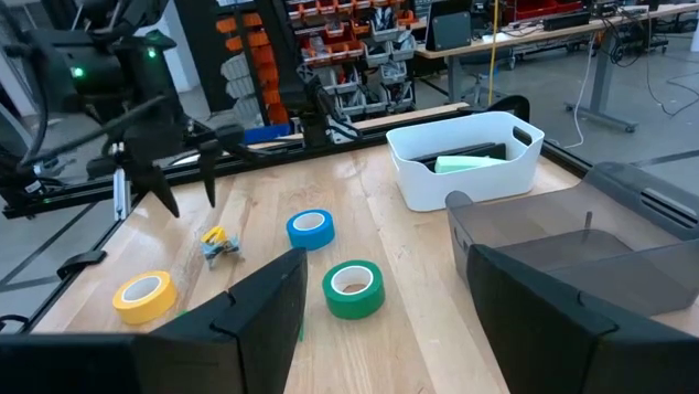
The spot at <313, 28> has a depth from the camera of 217.0 centimeters.
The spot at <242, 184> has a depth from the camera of 68.1 centimeters.
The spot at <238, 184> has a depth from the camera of 68.2 centimeters.
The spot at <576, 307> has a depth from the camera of 6.5 centimeters.
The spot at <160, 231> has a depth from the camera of 56.9 centimeters.
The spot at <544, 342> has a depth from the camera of 7.0 centimeters.
